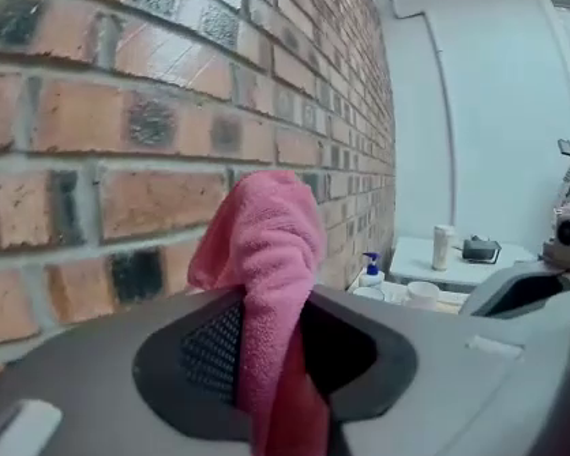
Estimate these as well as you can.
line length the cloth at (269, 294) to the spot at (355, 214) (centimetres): 52.2
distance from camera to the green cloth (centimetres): No green cloth in this image.
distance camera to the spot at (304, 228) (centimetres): 11.2
